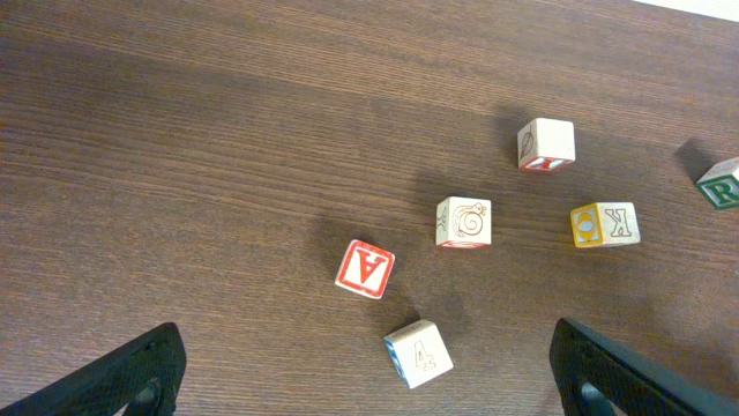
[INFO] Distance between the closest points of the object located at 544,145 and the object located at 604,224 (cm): 3.3 cm
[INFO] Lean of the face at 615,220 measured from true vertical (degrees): 87°
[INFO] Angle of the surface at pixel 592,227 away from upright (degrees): 2°
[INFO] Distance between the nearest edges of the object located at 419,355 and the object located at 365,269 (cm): 2.4 cm
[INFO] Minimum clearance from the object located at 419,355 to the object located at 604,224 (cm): 13.7 cm
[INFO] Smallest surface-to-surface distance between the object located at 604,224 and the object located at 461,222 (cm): 7.9 cm
